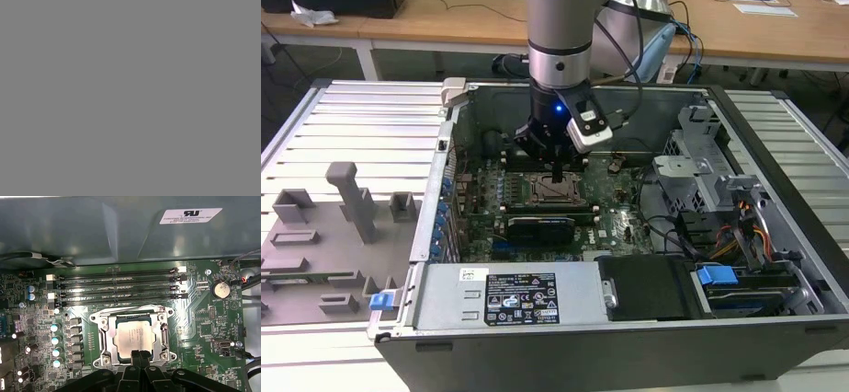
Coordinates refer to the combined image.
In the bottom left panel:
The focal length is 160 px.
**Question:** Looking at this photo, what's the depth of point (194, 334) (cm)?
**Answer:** 20.3cm from the camera.

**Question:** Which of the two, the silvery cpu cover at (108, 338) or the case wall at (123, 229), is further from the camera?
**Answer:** The silvery cpu cover.

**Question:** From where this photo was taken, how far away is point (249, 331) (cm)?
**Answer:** It's 22.1cm away.

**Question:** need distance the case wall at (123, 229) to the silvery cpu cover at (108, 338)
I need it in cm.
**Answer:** Just about 12.9cm.

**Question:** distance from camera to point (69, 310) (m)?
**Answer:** The depth is 0.193m.

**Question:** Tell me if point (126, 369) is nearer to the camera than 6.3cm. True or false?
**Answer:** false

